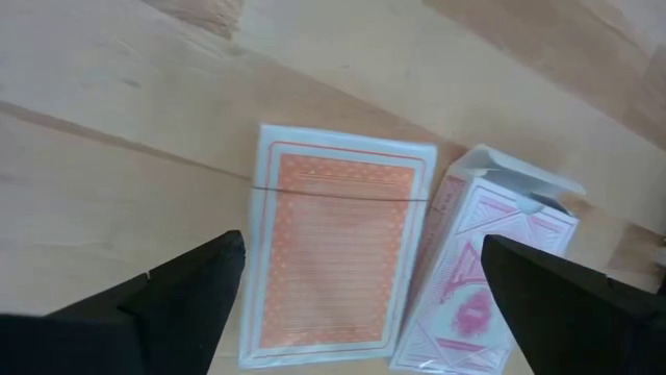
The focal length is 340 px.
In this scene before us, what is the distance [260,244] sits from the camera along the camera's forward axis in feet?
0.430

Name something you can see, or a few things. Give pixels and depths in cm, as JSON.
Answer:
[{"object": "pink-white card box", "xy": [466, 296], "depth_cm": 15.2}]

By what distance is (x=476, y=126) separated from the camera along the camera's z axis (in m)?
0.153

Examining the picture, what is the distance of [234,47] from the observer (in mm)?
117

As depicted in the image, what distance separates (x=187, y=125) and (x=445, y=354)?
0.486 ft

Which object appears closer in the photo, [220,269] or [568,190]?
[220,269]

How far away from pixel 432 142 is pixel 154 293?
121 millimetres

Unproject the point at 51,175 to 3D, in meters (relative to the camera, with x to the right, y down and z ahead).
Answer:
(-0.092, -0.004, 0.110)

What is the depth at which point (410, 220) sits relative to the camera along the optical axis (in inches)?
5.59

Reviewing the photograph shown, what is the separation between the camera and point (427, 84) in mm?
141

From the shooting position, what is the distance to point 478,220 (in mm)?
144

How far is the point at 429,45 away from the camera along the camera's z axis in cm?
13.7

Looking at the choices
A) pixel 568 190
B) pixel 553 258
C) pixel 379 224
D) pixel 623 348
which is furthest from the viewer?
pixel 568 190

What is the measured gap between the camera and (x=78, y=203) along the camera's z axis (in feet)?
0.375

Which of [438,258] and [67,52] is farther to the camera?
[438,258]

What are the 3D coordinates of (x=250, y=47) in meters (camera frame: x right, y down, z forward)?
(-0.029, -0.049, 0.118)

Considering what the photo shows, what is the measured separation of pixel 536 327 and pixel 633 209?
0.569 feet

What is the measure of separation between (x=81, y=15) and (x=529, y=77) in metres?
0.175
